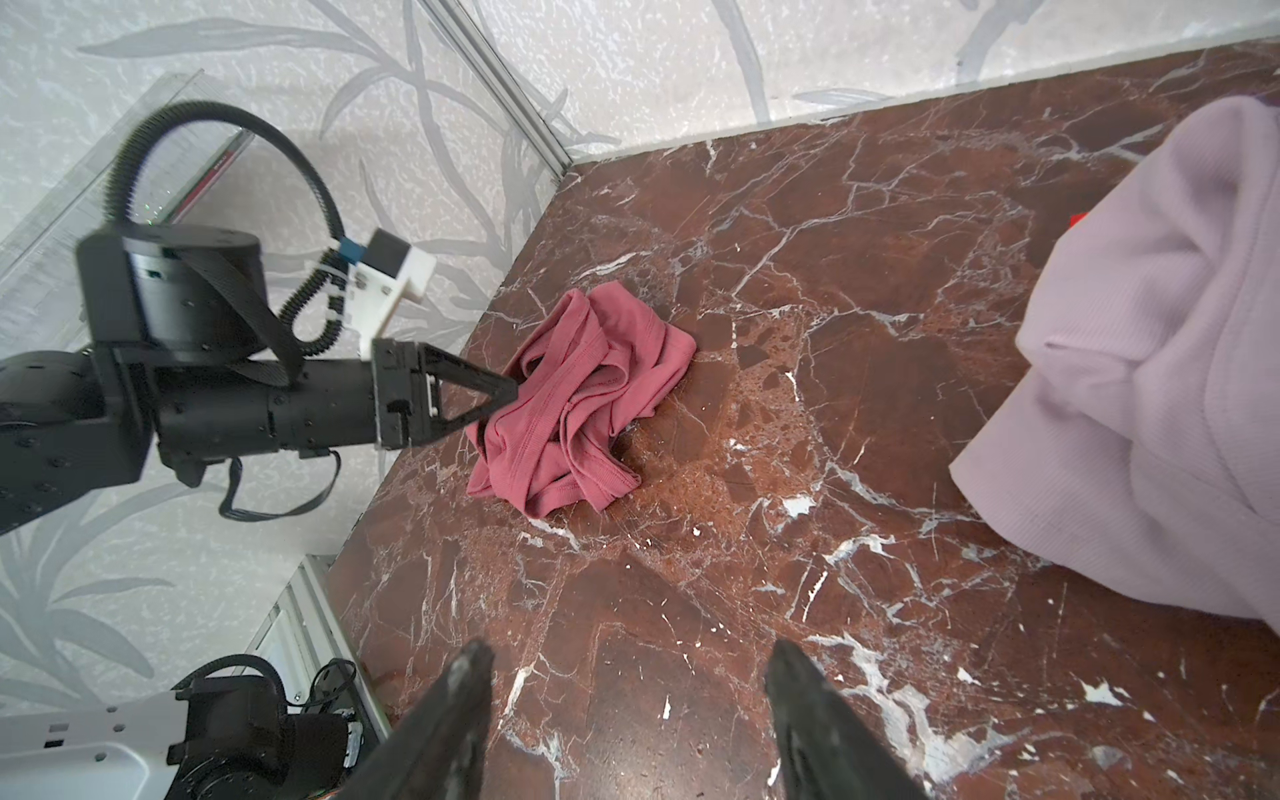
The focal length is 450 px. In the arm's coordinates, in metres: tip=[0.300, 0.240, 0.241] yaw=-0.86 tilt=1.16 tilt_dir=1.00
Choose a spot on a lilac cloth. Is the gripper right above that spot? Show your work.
Lilac cloth: pixel (1142, 381)
Going straight down, the gripper lands at: (843, 706)
Offset right in the picture: about 0.155 m
Offset up in the picture: about 0.095 m
Picture right, in the arm's axes = (cos(yaw), sin(yaw)) = (cos(-0.86), sin(-0.86)) = (0.652, -0.758)
Picture up, in the arm's axes = (-sin(yaw), cos(yaw)) = (0.758, 0.652)
Move = offset right * picture right + offset up * picture up = 0.155 * (0.652, -0.758) + 0.095 * (0.758, 0.652) = (0.173, -0.056) m
Goal = tip + move = (0.300, 0.240) + (0.173, -0.056) = (0.473, 0.184) m
Distance to move = sqrt(0.173^2 + (-0.056)^2) = 0.182 m
Lined up (within 0.02 m)? 0.182 >= 0.02, so no
